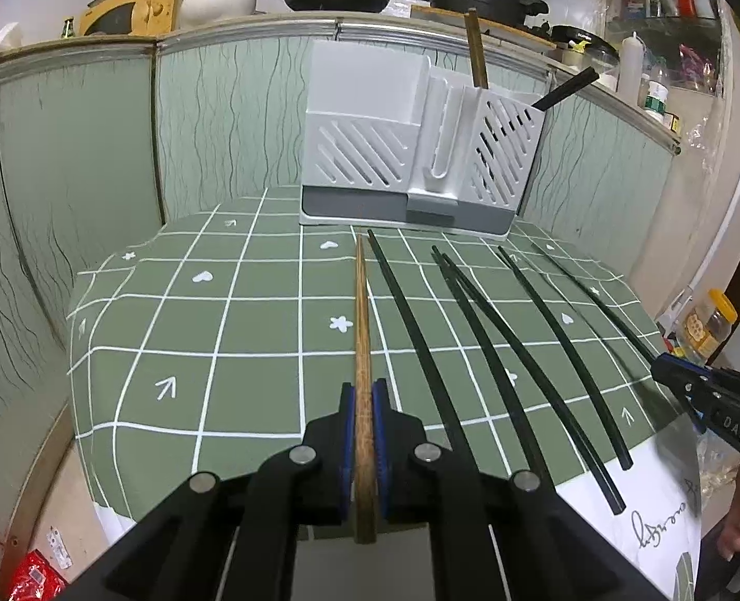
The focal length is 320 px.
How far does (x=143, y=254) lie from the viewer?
0.756 feet

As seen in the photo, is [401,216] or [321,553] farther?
[401,216]

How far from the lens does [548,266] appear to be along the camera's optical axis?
1.068ft

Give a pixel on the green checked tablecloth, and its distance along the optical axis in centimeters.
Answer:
[237, 330], 17.9 centimeters

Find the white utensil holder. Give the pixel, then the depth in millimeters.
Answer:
(413,159), 284 millimeters

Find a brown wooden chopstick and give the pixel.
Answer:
(361, 314)

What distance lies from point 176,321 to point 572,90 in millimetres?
403

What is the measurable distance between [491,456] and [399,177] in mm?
249

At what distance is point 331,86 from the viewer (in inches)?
9.60

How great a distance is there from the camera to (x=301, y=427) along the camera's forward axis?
0.447ft

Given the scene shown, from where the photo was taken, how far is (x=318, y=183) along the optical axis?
280mm

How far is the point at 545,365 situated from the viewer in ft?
0.626

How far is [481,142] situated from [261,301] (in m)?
0.252

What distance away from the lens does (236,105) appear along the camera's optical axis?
0.563 meters

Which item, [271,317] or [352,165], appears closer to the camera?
[271,317]

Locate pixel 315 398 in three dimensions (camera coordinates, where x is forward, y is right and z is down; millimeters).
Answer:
(151, -27, 48)

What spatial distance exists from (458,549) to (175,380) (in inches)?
6.04

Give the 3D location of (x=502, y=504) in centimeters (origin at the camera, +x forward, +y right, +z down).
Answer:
(6.0, 3.2, 4.9)

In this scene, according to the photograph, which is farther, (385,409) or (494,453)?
(494,453)

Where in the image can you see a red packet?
[33, 584]

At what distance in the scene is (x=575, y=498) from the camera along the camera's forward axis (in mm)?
115
